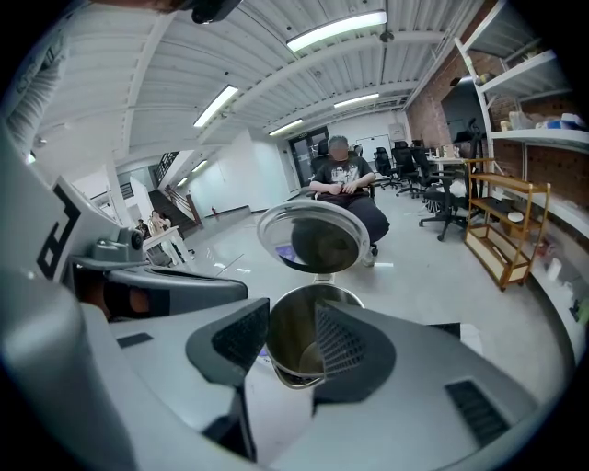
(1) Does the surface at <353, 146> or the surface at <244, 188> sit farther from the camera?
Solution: The surface at <244, 188> is more distant.
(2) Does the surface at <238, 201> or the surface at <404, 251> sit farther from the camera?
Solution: The surface at <238, 201> is more distant.
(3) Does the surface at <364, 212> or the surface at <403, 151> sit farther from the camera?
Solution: The surface at <403, 151> is more distant.
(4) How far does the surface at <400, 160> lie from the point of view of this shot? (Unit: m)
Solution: Depth: 2.38 m.
